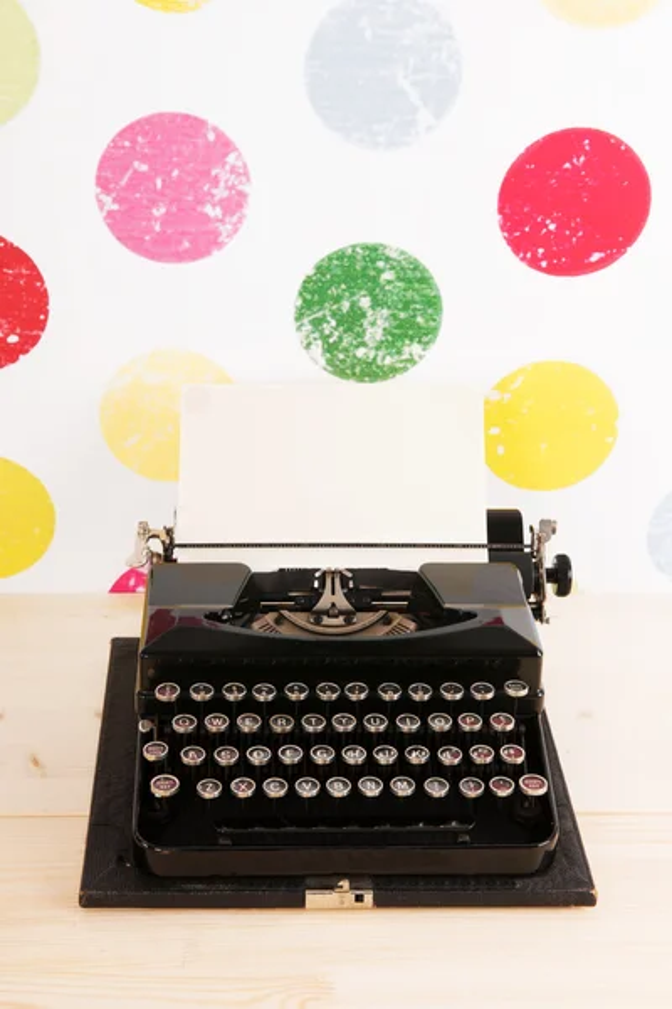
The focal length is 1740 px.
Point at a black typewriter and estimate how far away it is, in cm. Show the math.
Pixel: (345, 717)
Edge pixels: (140, 734), (543, 700)
Size in pixels = sqrt((543 - 140)^2 + (734 - 700)^2) = 404 px
True size: about 27.2 cm
Depth = focal length * true size / size in pixels = 1740 * 27.2 / 404 = 117.1 cm
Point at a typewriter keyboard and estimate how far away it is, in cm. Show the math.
Pixel: (341, 764)
Edge pixels: (140, 764), (546, 767)
Size in pixels = sqrt((546 - 140)^2 + (767 - 764)^2) = 406 px
True size: about 27.0 cm
Depth = focal length * true size / size in pixels = 1740 * 27.0 / 406 = 115.7 cm
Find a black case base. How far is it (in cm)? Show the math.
Pixel: (281, 890)
Edge pixels: (94, 809), (593, 895)
Size in pixels = sqrt((593 - 94)^2 + (895 - 809)^2) = 506 px
True size: about 32.7 cm
Depth = focal length * true size / size in pixels = 1740 * 32.7 / 506 = 112.4 cm
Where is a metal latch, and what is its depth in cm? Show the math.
Pixel: (340, 897)
Edge pixels: (306, 898), (372, 893)
Size in pixels = sqrt((372 - 306)^2 + (898 - 893)^2) = 66 px
True size: about 4.2 cm
Depth = focal length * true size / size in pixels = 1740 * 4.2 / 66 = 110.7 cm
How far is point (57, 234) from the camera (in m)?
1.35
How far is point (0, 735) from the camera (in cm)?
127.5
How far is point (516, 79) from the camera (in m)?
1.32
